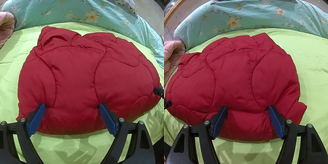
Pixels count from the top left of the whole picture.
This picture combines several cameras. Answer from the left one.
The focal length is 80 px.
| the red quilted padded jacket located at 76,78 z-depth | 112 millimeters |
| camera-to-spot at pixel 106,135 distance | 145 millimeters |
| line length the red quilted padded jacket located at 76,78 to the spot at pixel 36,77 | 63 millimeters |
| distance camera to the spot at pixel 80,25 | 415 millimeters |
